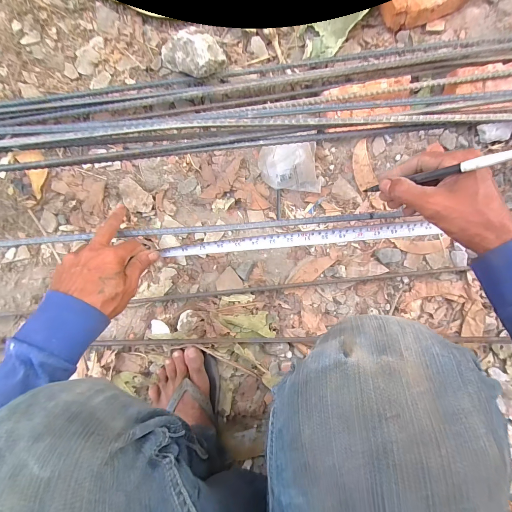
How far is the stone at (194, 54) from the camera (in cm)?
50.4
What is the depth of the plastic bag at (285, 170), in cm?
54.8
